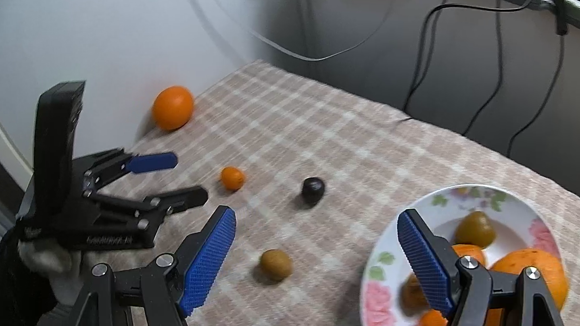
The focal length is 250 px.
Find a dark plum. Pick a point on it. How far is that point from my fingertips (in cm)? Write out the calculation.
Where the fingertips would meet: at (316, 213), depth ≈ 12.9 cm
Dark plum: at (313, 190), depth ≈ 22.3 cm
Ahead = object depth − fingertip depth = 22.3 − 12.9 = 9.4 cm
Right of the fingertips ≈ -0.2 cm
Down from the fingertips ≈ 0.4 cm
Straight-line distance = √(ahead² + right² + down²) = √(9.4² + (-0.2)² + 0.4²) = 9.4 cm
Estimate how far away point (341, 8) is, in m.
0.426
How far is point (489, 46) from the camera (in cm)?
27.8
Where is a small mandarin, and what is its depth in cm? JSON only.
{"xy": [232, 178], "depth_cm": 24.9}
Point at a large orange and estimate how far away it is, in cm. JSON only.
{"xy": [173, 107], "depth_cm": 32.8}
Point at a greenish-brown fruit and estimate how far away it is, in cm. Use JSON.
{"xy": [473, 229], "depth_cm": 15.3}
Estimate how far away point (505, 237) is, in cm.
15.7
